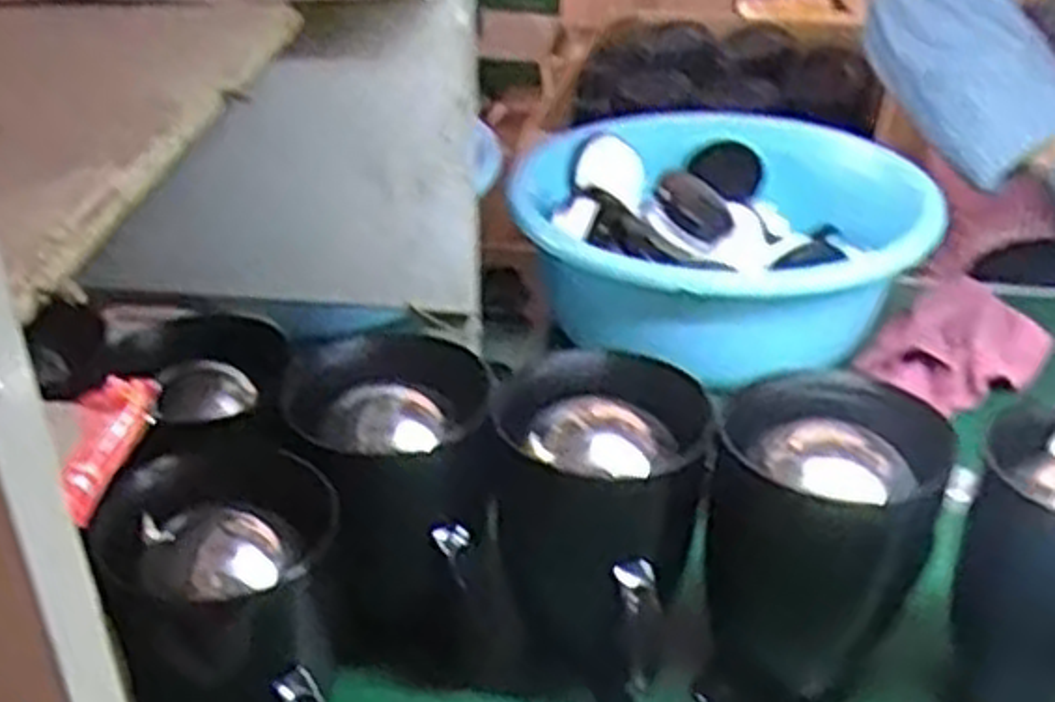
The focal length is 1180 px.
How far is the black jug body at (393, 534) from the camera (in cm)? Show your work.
Edge pixels: (393, 330), (393, 666)
Physical span ≈ 20.7 cm
Apparent span = 666 - 330 = 336 px
Distance from the camera = focal length · physical span / apparent span = 1180 · 20.7 / 336 = 72.7 cm
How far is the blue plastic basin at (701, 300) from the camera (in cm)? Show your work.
Edge pixels: (511, 218), (948, 218)
Physical span ≈ 37.7 cm
Apparent span = 948 - 511 = 437 px
Distance from the camera = focal length · physical span / apparent span = 1180 · 37.7 / 437 = 101.8 cm
